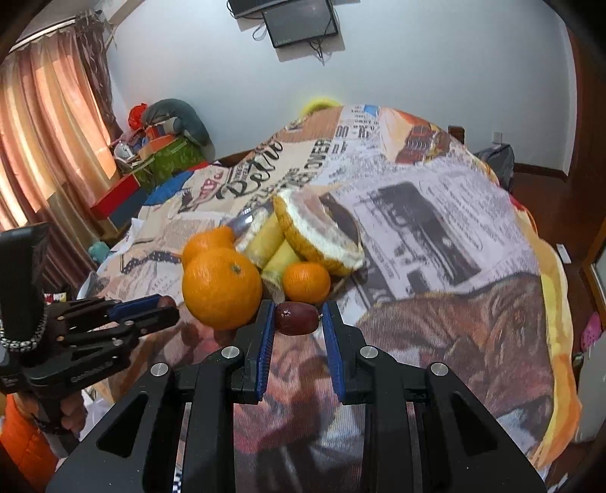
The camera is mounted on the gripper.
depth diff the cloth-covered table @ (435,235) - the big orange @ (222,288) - 6.9 cm
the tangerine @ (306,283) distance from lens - 17.3 cm
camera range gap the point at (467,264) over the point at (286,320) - 8.1 cm
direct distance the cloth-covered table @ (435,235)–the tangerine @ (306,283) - 16.1 cm
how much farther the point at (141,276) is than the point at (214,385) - 23.4 cm
